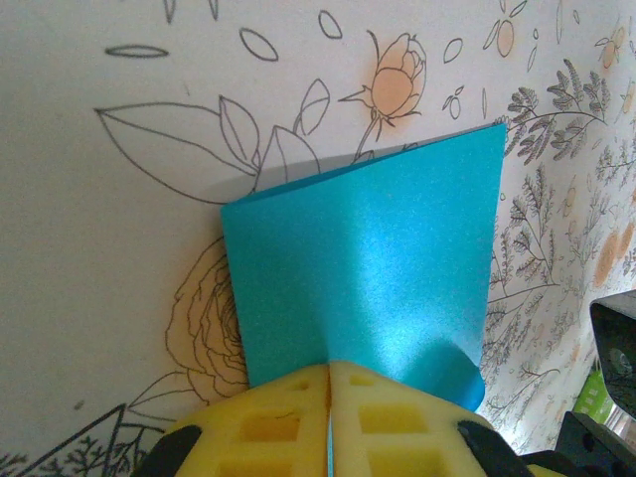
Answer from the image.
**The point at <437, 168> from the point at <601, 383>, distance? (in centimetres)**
31.3 cm

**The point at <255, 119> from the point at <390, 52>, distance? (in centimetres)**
3.5 cm

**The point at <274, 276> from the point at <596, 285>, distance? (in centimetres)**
26.1 cm

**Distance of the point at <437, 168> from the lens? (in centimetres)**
10.0 cm

